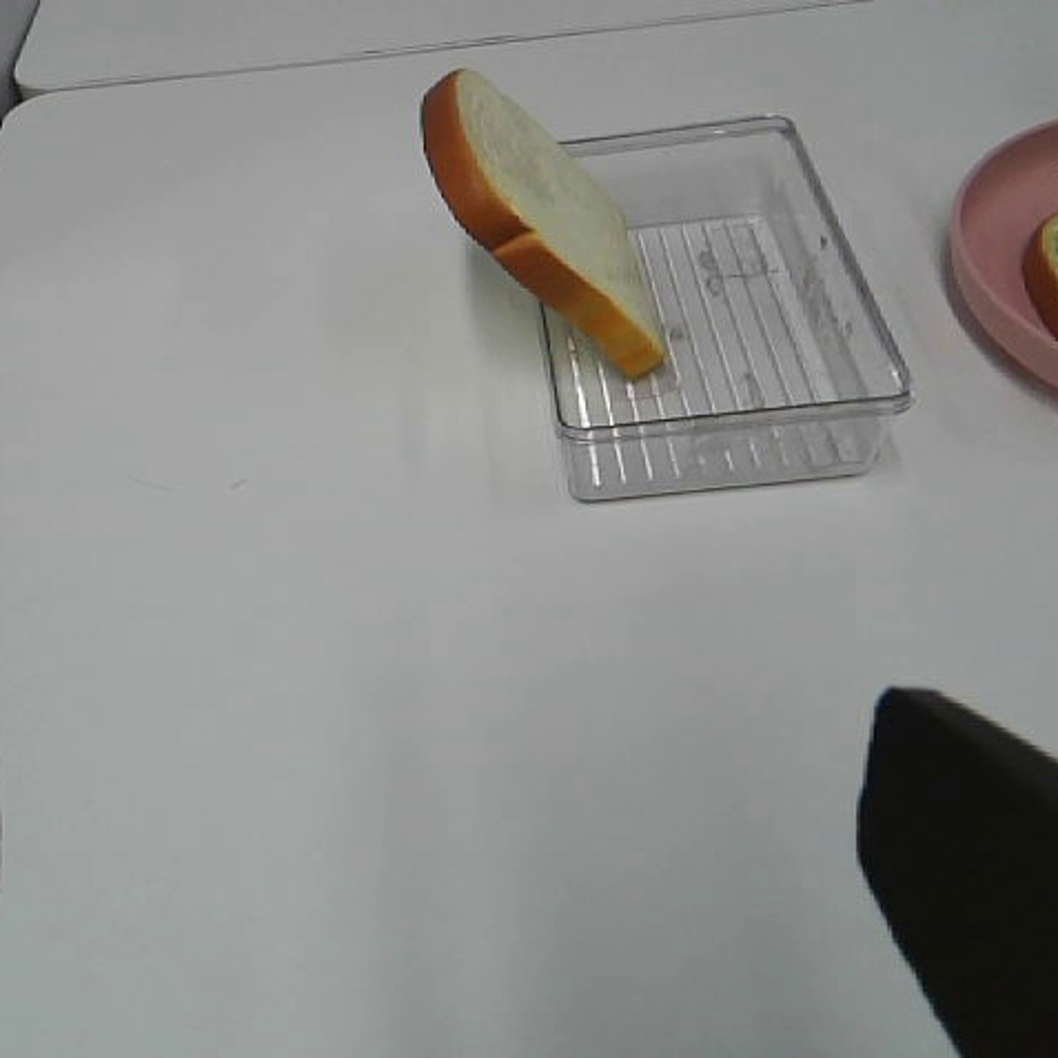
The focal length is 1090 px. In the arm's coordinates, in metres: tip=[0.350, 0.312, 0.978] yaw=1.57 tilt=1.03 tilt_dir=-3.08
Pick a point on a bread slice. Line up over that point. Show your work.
Bread slice: at (515, 189)
Going straight down, the gripper lands: below the image
Offset right in the image ≈ 0.024 m
Offset up in the image ≈ 0.308 m
Image right, in the arm's axes = (cos(yaw), sin(yaw)) = (cos(1.57), sin(1.57)) = (0.001, 1.000)
Image up, in the arm's axes = (-sin(yaw), cos(yaw)) = (-1.000, 0.001)
Move = offset right × image right + offset up × image up = 0.024 × (0.001, 1.000) + 0.308 × (-1.000, 0.001) = (-0.308, 0.024) m
Target = tip + move = (0.350, 0.312) + (-0.308, 0.024) = (0.042, 0.336) m
Distance to move = √((-0.308)² + 0.024²) = 0.309 m
Already lined up (within 0.02 m)? 0.309 ≥ 0.02, so no
